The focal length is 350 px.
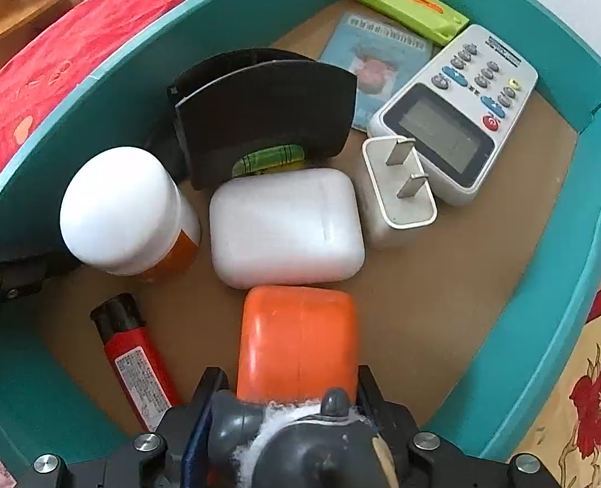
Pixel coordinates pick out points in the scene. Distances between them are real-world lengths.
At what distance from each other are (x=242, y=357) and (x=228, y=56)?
0.109 meters

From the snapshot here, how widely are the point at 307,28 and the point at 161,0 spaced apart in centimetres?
11.0

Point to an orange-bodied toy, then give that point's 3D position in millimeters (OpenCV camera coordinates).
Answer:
(297, 342), at (-1, 26, 89)

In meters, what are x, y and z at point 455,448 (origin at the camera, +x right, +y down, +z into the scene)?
(0.038, 0.047, 0.067)

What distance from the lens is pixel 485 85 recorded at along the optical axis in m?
0.147

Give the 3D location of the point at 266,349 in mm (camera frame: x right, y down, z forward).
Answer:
(-9, 27, 87)

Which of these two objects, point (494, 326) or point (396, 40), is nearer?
point (494, 326)

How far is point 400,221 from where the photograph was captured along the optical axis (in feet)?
0.374

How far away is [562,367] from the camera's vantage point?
81 millimetres

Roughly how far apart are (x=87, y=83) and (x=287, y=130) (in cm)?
7.7

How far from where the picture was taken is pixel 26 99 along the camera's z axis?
164 millimetres

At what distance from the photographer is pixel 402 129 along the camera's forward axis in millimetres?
135

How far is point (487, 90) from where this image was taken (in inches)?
5.84

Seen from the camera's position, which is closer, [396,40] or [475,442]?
[475,442]

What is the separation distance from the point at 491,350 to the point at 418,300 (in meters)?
0.037

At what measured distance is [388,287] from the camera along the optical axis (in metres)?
0.137

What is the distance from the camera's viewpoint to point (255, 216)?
0.122 metres

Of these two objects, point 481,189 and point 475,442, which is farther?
point 481,189

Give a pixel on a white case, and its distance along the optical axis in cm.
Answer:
(286, 228), 12.1 cm
